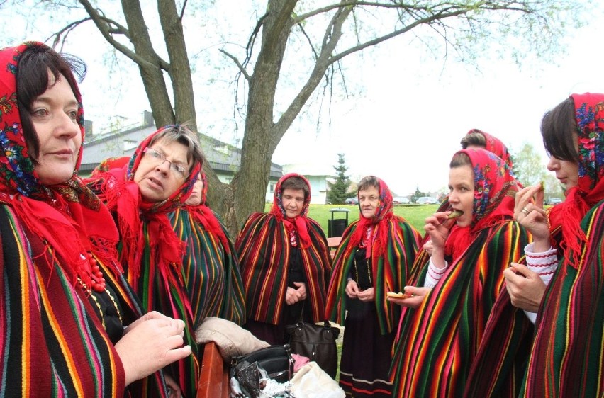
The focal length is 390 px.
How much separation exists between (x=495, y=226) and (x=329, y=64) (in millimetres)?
5490

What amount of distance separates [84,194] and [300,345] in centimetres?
231

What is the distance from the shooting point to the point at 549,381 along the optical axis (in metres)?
1.22

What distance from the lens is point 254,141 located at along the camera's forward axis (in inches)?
216

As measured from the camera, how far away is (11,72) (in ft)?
3.30

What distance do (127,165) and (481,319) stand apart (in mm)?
1967

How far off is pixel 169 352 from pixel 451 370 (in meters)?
1.36

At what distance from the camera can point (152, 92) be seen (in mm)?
5363

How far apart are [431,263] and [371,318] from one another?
1.21m

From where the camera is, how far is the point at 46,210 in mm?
1061

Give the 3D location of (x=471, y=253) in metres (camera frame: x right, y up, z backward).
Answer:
(0.85, -0.28, -1.95)

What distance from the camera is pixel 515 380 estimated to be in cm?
164

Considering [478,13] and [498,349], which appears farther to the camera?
[478,13]

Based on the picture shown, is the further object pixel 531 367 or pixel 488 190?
pixel 488 190

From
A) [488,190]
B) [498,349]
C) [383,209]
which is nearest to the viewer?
[498,349]

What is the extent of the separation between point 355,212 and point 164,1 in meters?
15.2

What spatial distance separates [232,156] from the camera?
8.27 m

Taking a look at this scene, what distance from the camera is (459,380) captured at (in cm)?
183

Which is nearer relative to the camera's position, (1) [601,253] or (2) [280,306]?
(1) [601,253]

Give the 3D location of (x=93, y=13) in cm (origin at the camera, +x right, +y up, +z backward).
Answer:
(-279, 249, -517)

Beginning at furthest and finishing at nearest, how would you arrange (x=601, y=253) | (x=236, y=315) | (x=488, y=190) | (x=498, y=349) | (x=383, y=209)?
(x=383, y=209), (x=236, y=315), (x=488, y=190), (x=498, y=349), (x=601, y=253)

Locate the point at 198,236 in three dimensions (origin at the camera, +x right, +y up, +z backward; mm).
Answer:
(-740, -267, -2773)

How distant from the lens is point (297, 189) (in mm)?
3672
